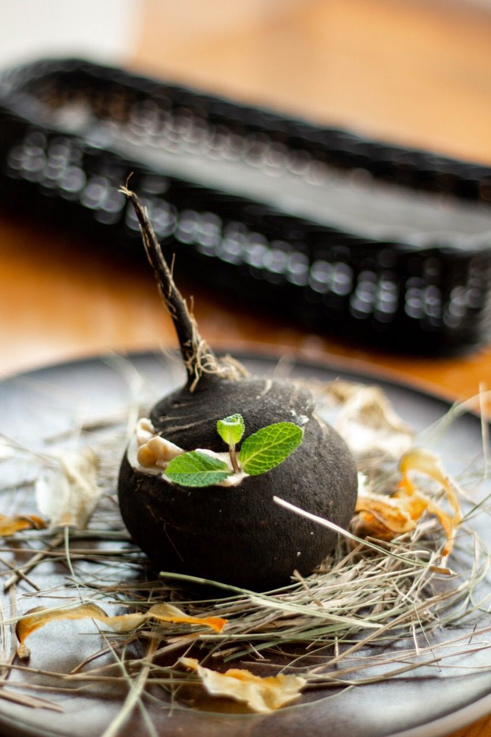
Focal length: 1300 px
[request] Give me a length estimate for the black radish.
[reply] 14.3cm
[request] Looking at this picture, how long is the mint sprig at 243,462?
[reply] 4.6cm
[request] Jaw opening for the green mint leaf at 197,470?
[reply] 1.1cm
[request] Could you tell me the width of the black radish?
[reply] 7.5cm
